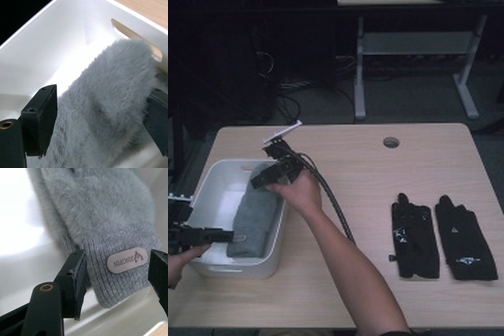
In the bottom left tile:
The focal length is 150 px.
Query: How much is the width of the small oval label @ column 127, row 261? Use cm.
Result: 1.8 centimeters wide.
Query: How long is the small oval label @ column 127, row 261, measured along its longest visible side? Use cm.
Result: Roughly 4.1 centimeters at its longest.
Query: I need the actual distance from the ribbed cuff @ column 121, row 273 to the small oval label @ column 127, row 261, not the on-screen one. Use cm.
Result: It comes to 1.2 centimeters.
